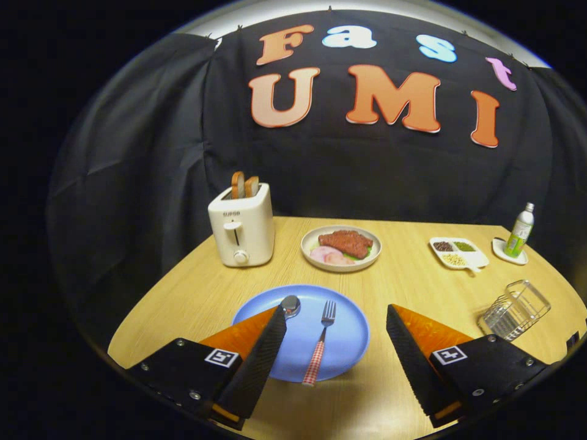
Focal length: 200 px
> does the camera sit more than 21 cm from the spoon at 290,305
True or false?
True.
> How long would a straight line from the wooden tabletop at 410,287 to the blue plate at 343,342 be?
Straight line: 19.3 cm.
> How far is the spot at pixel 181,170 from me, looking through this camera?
74.9 cm, roughly.
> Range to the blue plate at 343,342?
It's roughly 22.5 cm from the lens.
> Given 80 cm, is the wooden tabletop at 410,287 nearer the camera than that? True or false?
True.
